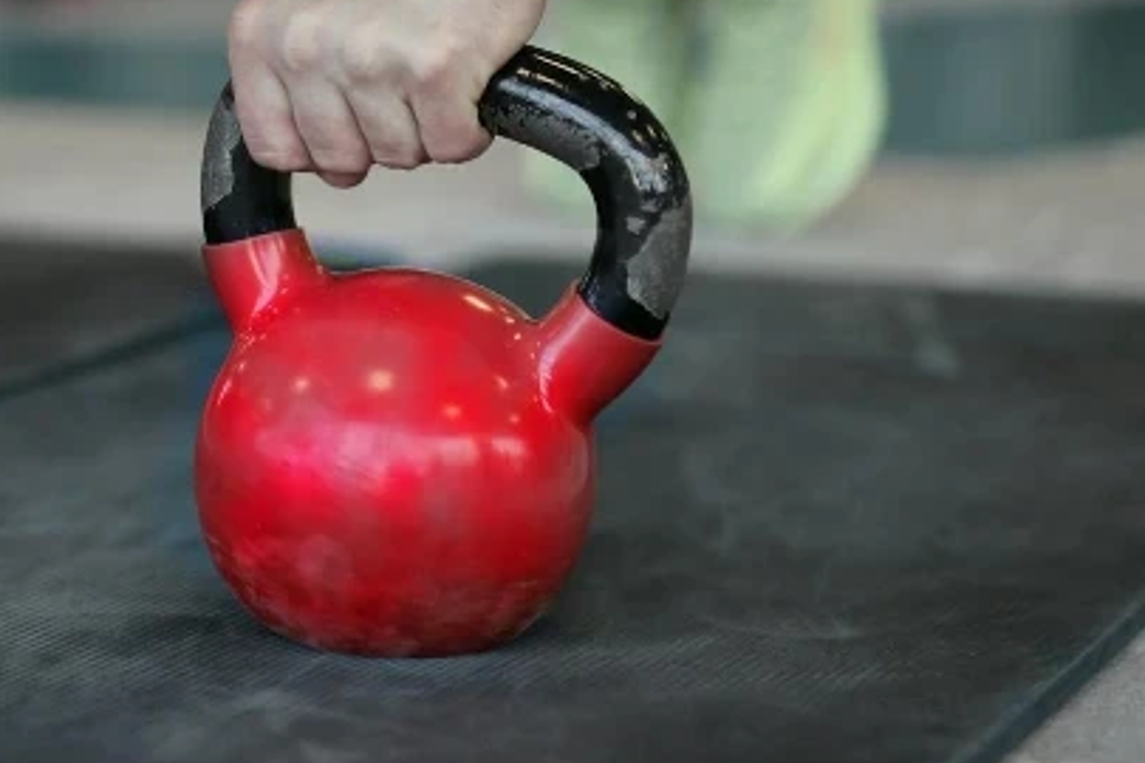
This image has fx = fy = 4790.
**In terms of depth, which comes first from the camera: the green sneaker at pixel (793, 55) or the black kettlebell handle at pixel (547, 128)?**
the black kettlebell handle

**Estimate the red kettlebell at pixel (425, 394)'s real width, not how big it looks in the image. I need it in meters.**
0.16 meters

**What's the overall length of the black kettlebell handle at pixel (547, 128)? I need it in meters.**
0.16 meters

